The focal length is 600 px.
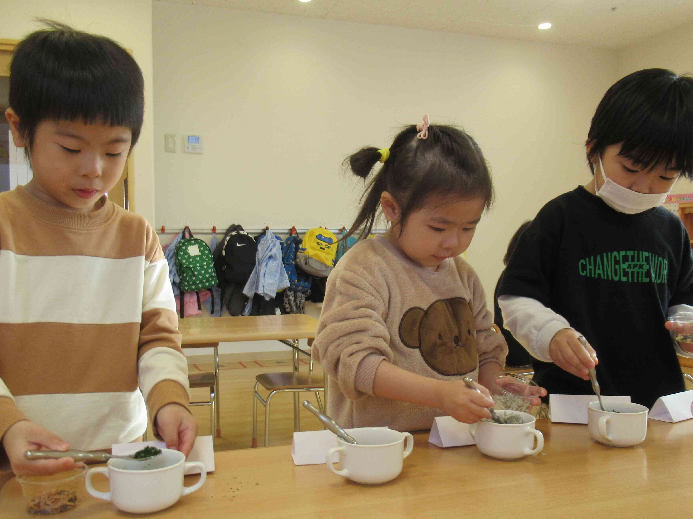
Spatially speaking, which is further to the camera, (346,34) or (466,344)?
(346,34)

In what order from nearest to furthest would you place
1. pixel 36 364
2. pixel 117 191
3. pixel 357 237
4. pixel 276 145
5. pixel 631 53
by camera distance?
pixel 36 364 < pixel 357 237 < pixel 117 191 < pixel 276 145 < pixel 631 53

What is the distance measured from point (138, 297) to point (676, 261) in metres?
1.14

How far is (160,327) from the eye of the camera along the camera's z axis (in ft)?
3.35

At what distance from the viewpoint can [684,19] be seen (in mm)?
5691

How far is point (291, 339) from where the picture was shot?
2955mm

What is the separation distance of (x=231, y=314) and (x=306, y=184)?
4.41 ft

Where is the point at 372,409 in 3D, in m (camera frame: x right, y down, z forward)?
(0.05, 0.27, 1.09)

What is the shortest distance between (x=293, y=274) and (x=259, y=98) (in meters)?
1.56

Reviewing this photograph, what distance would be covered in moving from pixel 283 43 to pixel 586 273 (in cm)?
461

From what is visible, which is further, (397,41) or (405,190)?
(397,41)

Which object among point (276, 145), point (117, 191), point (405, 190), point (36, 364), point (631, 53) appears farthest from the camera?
point (631, 53)

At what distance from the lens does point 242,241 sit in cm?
492

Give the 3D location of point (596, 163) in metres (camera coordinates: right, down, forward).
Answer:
(0.54, -0.21, 1.31)

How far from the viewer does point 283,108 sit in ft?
17.5

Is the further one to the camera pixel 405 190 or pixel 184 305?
pixel 184 305

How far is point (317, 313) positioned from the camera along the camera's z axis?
5.07 metres

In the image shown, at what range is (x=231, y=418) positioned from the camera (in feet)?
11.6

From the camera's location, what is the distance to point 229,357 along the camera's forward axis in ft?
17.1

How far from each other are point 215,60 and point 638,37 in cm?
423

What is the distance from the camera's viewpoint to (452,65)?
233 inches

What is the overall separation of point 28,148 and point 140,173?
3.59 m

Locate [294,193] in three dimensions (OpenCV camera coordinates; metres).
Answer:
(-0.46, -0.58, 5.36)
